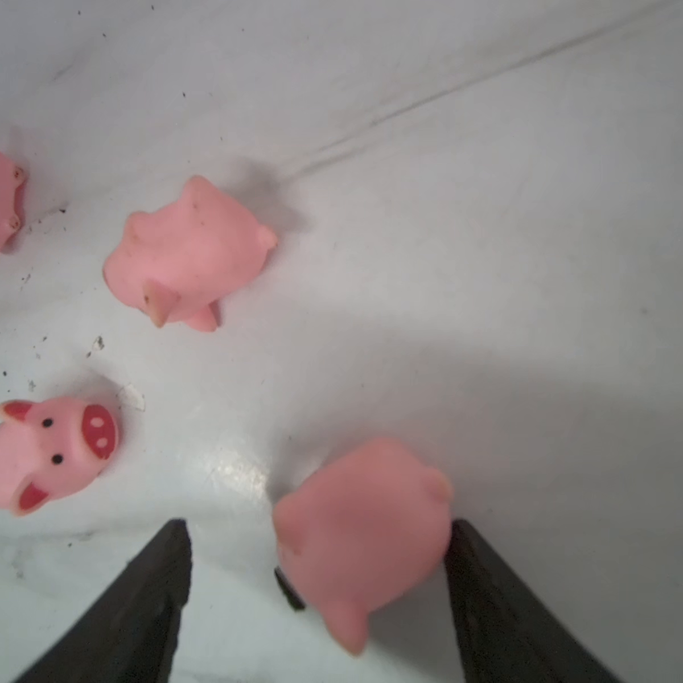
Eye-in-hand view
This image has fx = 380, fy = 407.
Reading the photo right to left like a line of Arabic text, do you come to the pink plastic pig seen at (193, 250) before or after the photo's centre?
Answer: after
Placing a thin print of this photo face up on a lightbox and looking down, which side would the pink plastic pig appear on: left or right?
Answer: left
